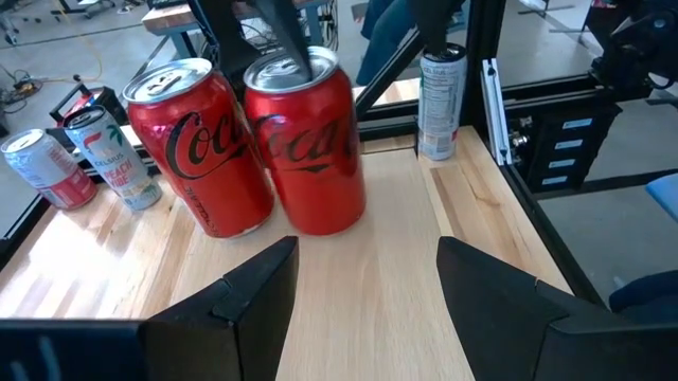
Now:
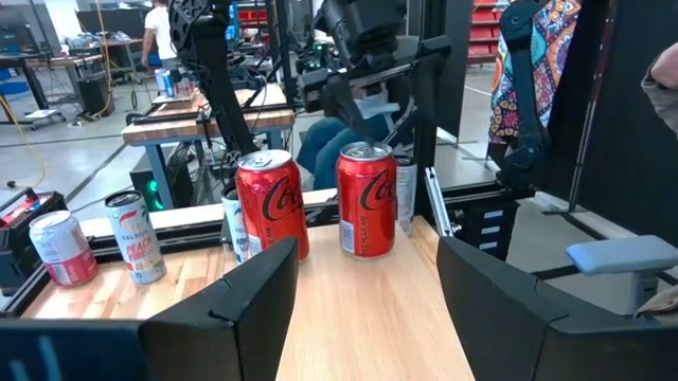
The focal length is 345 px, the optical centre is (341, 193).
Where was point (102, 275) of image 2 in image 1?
[101, 196]
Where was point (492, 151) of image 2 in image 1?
[592, 19]
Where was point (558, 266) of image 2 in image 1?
[652, 170]
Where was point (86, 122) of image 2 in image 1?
[133, 6]
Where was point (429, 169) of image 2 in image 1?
[488, 62]
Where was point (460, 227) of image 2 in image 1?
[525, 139]
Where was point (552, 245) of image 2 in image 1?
[650, 143]
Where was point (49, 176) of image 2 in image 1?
[106, 68]
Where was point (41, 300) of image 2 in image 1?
[42, 225]
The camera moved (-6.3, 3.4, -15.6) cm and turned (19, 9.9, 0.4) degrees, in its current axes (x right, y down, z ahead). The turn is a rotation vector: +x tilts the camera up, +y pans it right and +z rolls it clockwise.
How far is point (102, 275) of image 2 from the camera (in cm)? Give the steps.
Match in image 1: (101, 196)
Lens distortion: small
With the camera's turn undone = (101, 196) rotated by (-19, -9.9, -0.4) degrees = (-22, 328)
Disparity in x = -22 - 102 = -124 px
Pixels from centre = -22 - 341 = -363 px
Depth = (focal length × move right - pixels from centre × move ahead) / disparity = (345 × (-6.3) - (-363) × (-15.6)) / (-124) = (-2173.5 - 5662.8) / (-124) = -7836.3 / (-124) = 63.2 cm
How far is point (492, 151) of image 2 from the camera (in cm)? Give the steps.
Match in image 1: (592, 19)
Lens distortion: small
With the camera's turn undone = (592, 19) rotated by (-19, -9.9, -0.4) degrees = (492, 154)
Disparity in y = 154 - 151 = 3 px, too small to triangulate
Depth ≈ 305.7 cm
